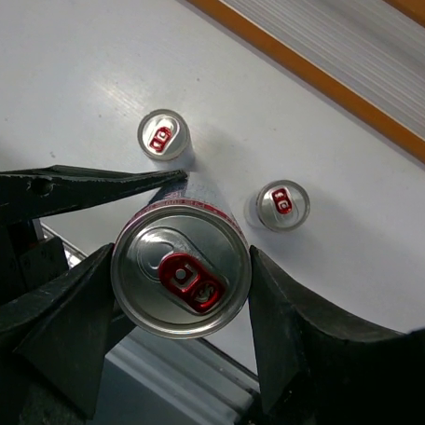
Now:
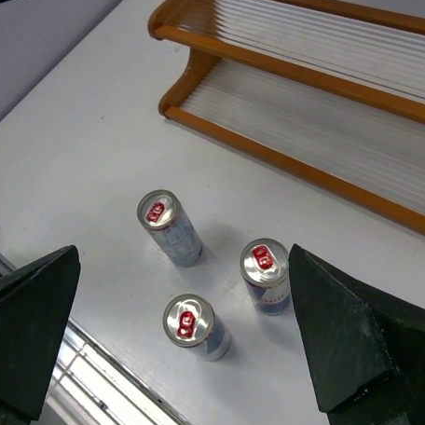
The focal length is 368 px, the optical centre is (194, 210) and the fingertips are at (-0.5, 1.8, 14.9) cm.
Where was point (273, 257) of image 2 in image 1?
[292, 204]
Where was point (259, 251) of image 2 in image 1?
[279, 193]
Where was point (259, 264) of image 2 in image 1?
[278, 206]
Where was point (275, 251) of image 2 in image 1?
[294, 196]
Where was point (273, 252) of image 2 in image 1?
[292, 197]
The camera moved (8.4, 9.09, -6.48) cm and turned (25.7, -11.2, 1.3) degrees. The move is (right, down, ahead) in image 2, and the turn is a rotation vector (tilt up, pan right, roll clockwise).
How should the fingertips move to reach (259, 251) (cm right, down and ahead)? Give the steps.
Match in image 1: (279, 193)
Lens distortion: small
With the camera's turn undone = (279, 193) rotated by (-25.7, 11.2, -1.3) degrees = (374, 369)
Parallax in y = 369 − 251 = 118 px
Pixels from centre = 369 − 210 = 159 px
Depth = (focal length × move down − pixels from centre × move ahead) ÷ parallax = (368 × 9.09 − 159 × (-6.48)) ÷ 118 = (3345.12 − (-1030.32)) ÷ 118 = 4375.44 ÷ 118 = 37.1 cm
Right of the camera = (x − centre x) × depth ÷ focal length = (259 − 194) × 37.1 ÷ 368 = 6.6 cm
Down from the camera = (y − centre y) × depth ÷ focal length = (251 − 210) × 37.1 ÷ 368 = 4.1 cm
From the fingertips = (right, down, depth) − fingertips = (6.6, 4.1, 37.1) − (-0.5, 1.8, 14.9) = (7.1, 2.3, 22.2) cm
Between the fingers? no
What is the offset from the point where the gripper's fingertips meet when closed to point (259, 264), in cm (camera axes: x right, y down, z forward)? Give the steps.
Match in image 1: (278, 206)
Lens distortion: small
With the camera's turn undone = (278, 206) rotated by (-25.7, 11.2, -1.3) degrees = (375, 386)
Parallax in y = 386 − 264 = 122 px
Pixels from centre = 386 − 210 = 176 px
Depth = (focal length × move down − pixels from centre × move ahead) ÷ parallax = (368 × 9.09 − 176 × (-6.48)) ÷ 122 = (3345.12 − (-1140.48)) ÷ 122 = 4485.6 ÷ 122 = 36.8 cm
Right of the camera = (x − centre x) × depth ÷ focal length = (259 − 194) × 36.8 ÷ 368 = 6.5 cm
Down from the camera = (y − centre y) × depth ÷ focal length = (264 − 210) × 36.8 ÷ 368 = 5.4 cm
From the fingertips = (right, down, depth) − fingertips = (6.5, 5.4, 36.8) − (-0.5, 1.8, 14.9) = (7.0, 3.6, 21.9) cm
Between the fingers? no
